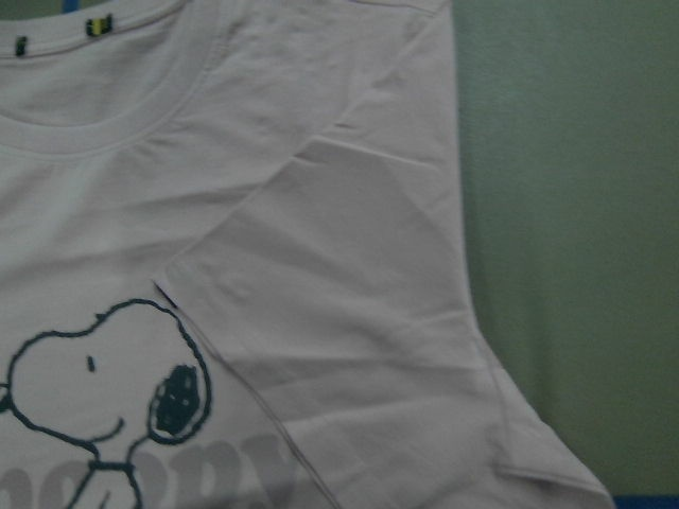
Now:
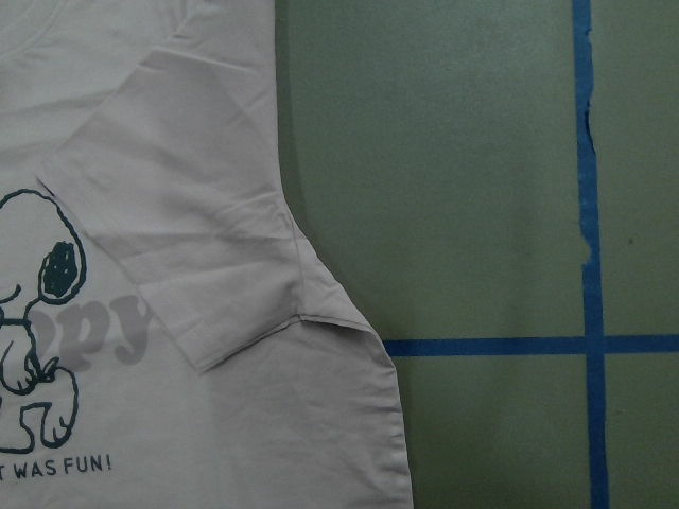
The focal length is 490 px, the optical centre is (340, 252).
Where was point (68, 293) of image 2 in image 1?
[186, 430]
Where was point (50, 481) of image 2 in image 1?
out of view
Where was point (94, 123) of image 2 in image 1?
[233, 221]
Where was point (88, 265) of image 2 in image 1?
[215, 395]
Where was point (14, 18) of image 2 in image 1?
[137, 98]
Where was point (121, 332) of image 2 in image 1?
[258, 483]
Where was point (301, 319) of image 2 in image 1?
[500, 471]
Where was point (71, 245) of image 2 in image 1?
[194, 369]
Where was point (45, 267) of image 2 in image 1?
[158, 397]
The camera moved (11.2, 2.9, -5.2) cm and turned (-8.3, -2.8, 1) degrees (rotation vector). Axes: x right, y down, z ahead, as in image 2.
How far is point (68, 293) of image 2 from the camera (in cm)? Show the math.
In image 1: (186, 430)
Lens distortion: small
With the camera's turn undone = (186, 430) rotated by (8.3, 2.8, -1) degrees = (220, 354)
Parallax in x = 220 − 68 = 152 px
Pixels from centre = 220 − 340 = -120 px
Depth = (focal length × move right − pixels from centre × move ahead) ÷ parallax = (490 × 11.2 − (-120) × (-5.2)) ÷ 152 = (5488 − 624) ÷ 152 = 4864 ÷ 152 = 32.0 cm
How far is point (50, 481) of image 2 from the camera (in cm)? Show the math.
In image 1: out of view, so can't triangulate
Estimated depth ≈ 31.7 cm
